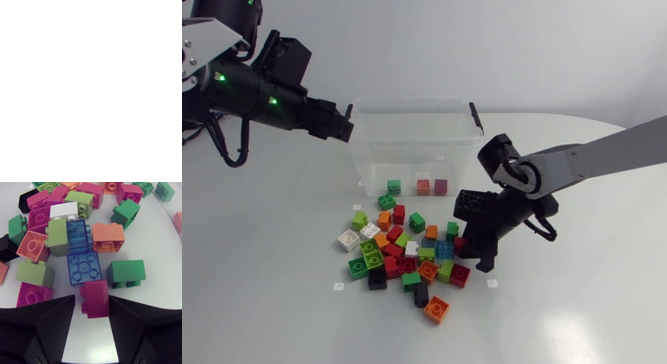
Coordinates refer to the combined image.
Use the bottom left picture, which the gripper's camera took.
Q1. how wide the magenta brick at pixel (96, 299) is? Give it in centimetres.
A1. 2.0 centimetres

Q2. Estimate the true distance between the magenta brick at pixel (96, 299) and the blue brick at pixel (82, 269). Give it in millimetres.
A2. 33 millimetres

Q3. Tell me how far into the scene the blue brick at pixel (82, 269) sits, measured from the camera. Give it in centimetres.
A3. 11.1 centimetres

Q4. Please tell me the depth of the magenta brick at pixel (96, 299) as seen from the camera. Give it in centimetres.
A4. 9.2 centimetres

